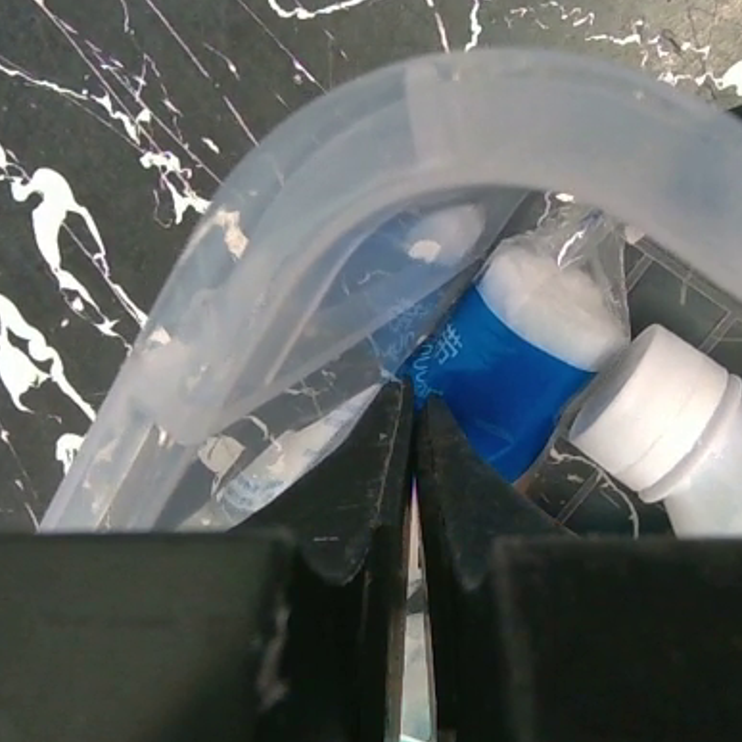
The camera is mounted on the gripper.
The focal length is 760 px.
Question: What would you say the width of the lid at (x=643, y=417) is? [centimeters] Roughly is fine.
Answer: 2 centimetres

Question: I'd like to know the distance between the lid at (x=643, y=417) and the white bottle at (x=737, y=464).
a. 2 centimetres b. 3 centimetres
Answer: a

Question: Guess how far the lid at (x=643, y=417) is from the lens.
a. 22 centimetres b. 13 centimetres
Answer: b

